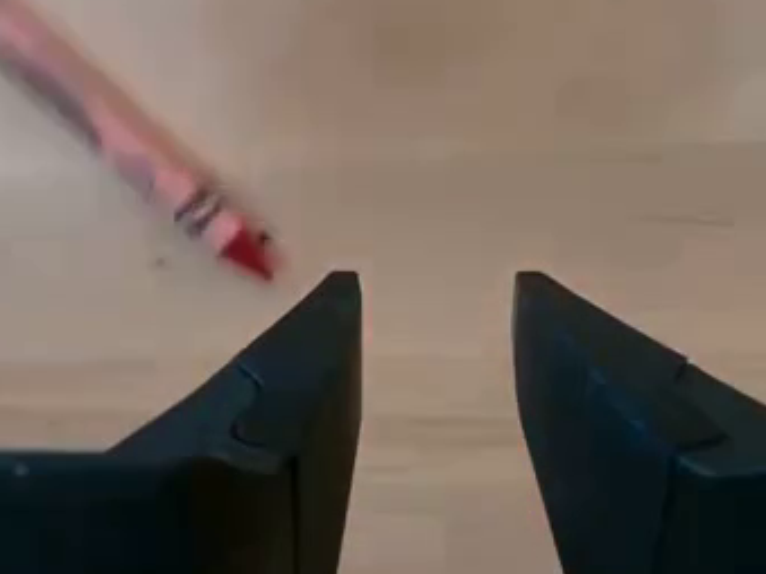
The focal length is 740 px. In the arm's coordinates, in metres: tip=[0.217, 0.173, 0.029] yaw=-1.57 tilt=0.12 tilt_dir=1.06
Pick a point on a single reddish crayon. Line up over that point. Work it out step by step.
Single reddish crayon: pixel (91, 116)
Spot straight below the gripper: (449, 215)
Offset right in the image ~ -0.074 m
Offset up in the image ~ 0.019 m
Image right, in the arm's axes = (cos(yaw), sin(yaw)) = (cos(-1.57), sin(-1.57)) = (0.001, -1.000)
Image up, in the arm's axes = (-sin(yaw), cos(yaw)) = (1.000, 0.001)
Move = offset right * image right + offset up * image up = -0.074 * (0.001, -1.000) + 0.019 * (1.000, 0.001) = (0.019, 0.074) m
New position = tip + move = (0.217, 0.173) + (0.019, 0.074) = (0.236, 0.247) m
Distance to move = sqrt(0.019**2 + 0.074**2) = 0.076 m
Lined up to begin with (within 0.02 m)? 0.076 >= 0.02, so no
